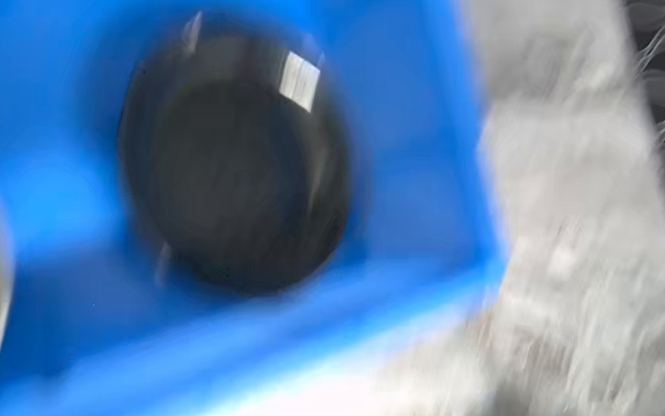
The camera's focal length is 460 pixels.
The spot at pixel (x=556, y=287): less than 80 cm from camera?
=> yes
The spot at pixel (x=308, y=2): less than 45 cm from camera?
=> yes
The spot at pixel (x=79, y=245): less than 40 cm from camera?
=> yes
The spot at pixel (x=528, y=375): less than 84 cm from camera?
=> yes
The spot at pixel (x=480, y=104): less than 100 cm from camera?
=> yes
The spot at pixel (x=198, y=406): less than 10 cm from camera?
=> no
